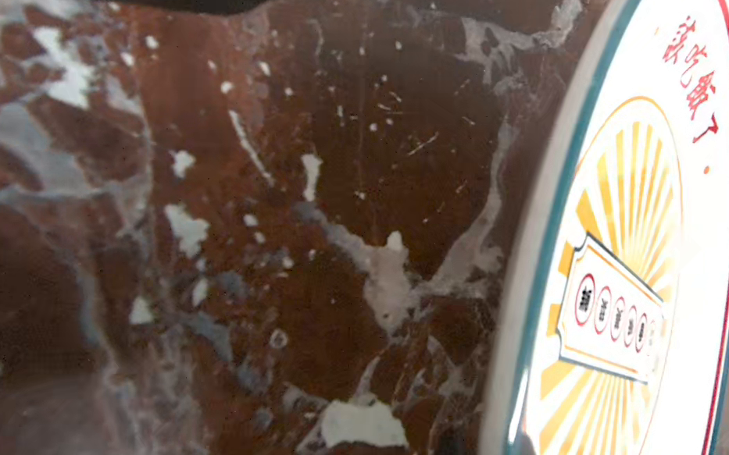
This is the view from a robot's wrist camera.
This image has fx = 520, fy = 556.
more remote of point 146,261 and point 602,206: Point 602,206.
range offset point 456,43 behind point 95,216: 5.3 cm.
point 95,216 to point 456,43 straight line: 10.3 cm.
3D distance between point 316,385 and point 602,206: 8.2 cm.
